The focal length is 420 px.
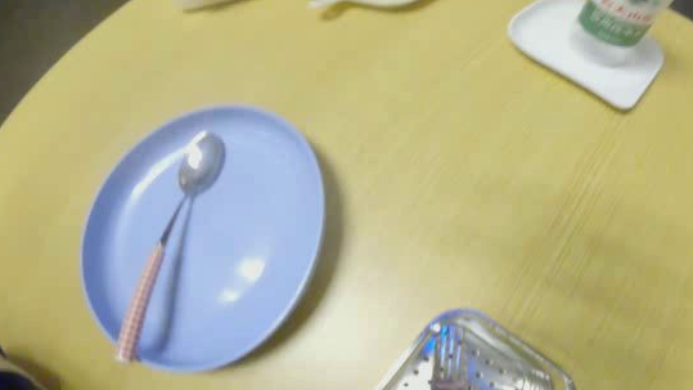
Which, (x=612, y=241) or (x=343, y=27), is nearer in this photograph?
(x=612, y=241)

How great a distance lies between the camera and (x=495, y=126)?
31.1 cm

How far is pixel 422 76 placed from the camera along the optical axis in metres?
0.34

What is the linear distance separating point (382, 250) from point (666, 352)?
0.22 metres

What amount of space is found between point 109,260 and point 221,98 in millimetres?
185

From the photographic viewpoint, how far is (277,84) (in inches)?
14.54

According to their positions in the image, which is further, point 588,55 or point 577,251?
point 588,55

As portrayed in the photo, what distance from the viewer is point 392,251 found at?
284 millimetres

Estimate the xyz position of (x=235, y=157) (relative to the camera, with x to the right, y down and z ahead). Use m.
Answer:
(-0.089, -0.038, 0.331)

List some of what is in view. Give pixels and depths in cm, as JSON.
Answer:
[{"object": "round yellow table", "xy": [460, 171], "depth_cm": 30.0}, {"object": "blue plate", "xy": [255, 249], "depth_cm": 29.8}, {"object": "white coaster", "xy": [557, 36], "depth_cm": 34.0}, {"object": "spoon", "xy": [145, 287], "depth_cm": 27.3}]

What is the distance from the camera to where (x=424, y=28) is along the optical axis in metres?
0.37

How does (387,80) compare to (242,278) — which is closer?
(242,278)

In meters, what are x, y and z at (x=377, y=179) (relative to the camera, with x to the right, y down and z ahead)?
(0.022, -0.013, 0.309)

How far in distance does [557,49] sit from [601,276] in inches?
9.40

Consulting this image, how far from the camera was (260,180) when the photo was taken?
31.8 cm

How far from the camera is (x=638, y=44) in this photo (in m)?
0.32

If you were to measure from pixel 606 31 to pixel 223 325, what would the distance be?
0.39 m

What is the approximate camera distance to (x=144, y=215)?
33.2 centimetres
